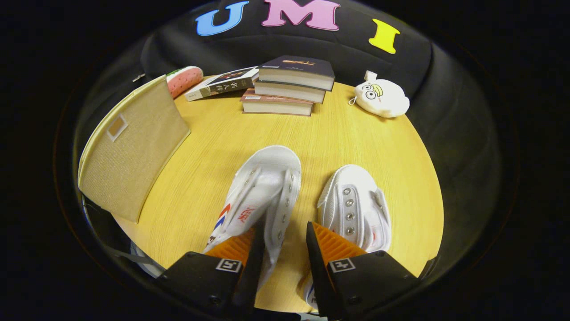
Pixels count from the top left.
Check: pixel (250, 101) nearer than 20 centimeters to camera? Reply YES or NO. NO
Tell me which of pixel (212, 202) and pixel (291, 113) is more distant from the lens. pixel (291, 113)
Ranking pixel (287, 67) and pixel (242, 98) by distance from the camera, which comes out farther? pixel (242, 98)
Determine whether pixel (377, 151) or pixel (225, 102) is closer to the camera. pixel (377, 151)
